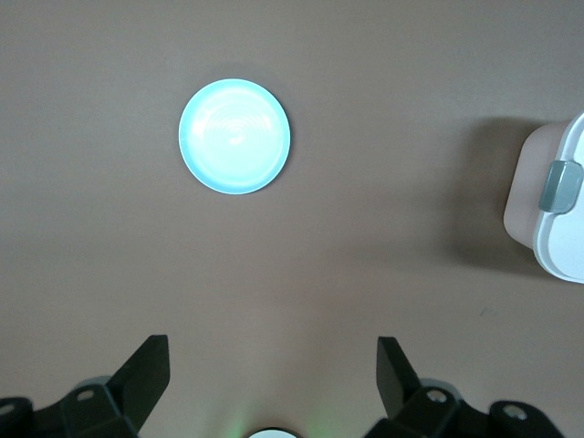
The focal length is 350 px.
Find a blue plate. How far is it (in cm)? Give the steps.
Position in the image: (234, 128)
Edges: (234, 78), (234, 193)
Apparent size = 193 - 78 = 115 px
Actual size ≈ 18.4 cm
Depth = focal length * actual size / apparent size = 350 * 18.4 / 115 = 56.0 cm
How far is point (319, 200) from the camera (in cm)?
60.8
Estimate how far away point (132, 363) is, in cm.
12.4
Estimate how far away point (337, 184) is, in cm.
60.1
